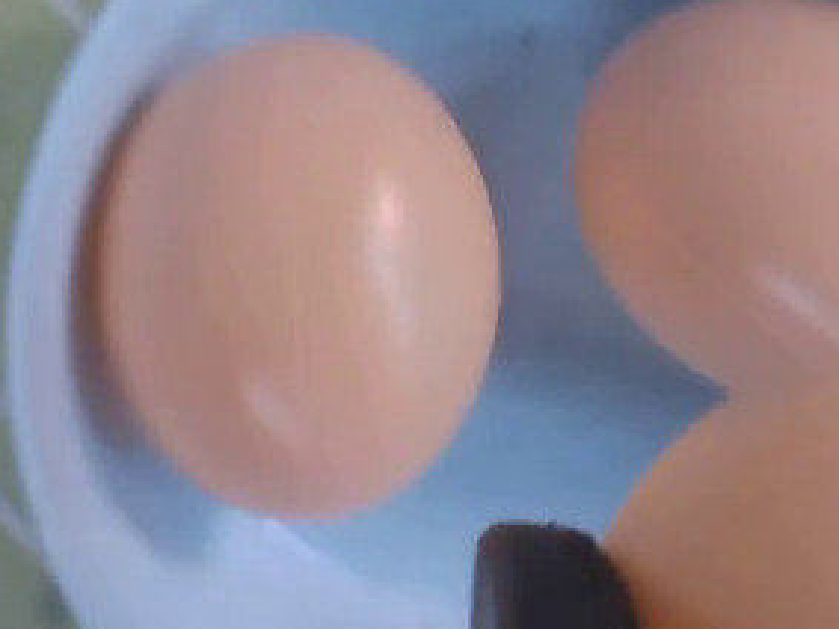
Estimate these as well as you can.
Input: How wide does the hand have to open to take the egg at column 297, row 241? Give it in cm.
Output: about 4.2 centimetres
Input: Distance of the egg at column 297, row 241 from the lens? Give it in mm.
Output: about 175 millimetres
